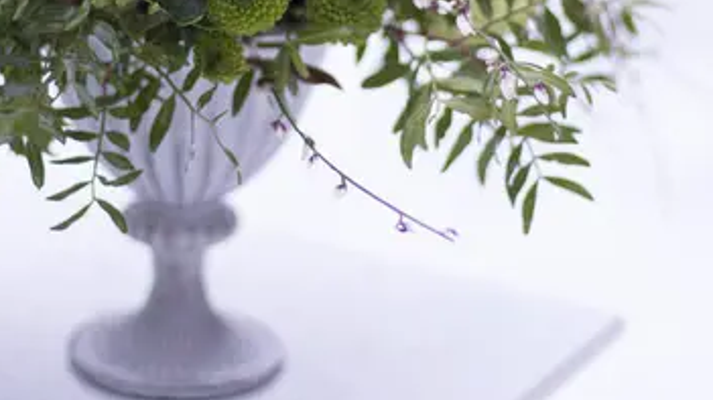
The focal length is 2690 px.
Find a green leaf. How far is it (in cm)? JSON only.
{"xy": [415, 122], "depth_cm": 105.7}
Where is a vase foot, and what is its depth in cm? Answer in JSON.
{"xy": [175, 358], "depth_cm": 125.9}
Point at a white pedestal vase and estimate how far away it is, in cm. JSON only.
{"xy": [179, 250], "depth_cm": 126.4}
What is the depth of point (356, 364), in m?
1.305
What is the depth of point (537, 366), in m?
1.305
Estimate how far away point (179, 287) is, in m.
1.267
